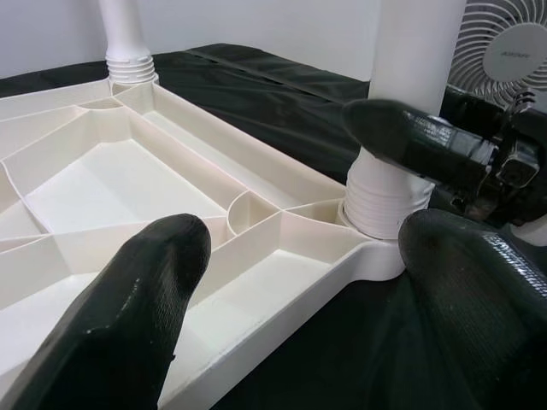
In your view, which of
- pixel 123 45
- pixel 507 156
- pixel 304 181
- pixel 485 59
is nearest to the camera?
pixel 507 156

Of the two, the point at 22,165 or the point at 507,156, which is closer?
the point at 507,156

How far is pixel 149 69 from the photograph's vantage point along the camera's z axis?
36.1 cm

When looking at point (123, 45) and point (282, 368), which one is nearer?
point (282, 368)

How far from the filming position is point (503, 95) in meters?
0.46

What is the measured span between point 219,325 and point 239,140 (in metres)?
0.17

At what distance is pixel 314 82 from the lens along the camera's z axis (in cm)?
49.6

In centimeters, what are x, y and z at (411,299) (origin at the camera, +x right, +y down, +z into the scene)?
(7.6, 5.4, 19.6)

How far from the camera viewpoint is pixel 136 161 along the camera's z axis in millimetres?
299

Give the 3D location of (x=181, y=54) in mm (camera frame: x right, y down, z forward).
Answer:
(-157, -246, 574)

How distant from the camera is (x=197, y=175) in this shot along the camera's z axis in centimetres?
26.5

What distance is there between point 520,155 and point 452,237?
0.09m

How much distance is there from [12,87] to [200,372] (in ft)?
1.43

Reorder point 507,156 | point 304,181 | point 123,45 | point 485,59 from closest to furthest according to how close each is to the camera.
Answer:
1. point 507,156
2. point 304,181
3. point 123,45
4. point 485,59

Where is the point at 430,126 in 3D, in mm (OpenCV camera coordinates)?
(65, -32, 148)

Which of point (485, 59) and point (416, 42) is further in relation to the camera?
point (485, 59)

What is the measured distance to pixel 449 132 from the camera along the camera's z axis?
0.15 m

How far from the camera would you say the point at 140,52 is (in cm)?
34.8

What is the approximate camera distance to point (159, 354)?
0.223 ft

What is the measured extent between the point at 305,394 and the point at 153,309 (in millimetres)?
118

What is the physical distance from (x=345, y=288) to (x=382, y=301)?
2.1 cm

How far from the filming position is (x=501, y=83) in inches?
17.71

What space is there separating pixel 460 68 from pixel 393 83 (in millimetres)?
367
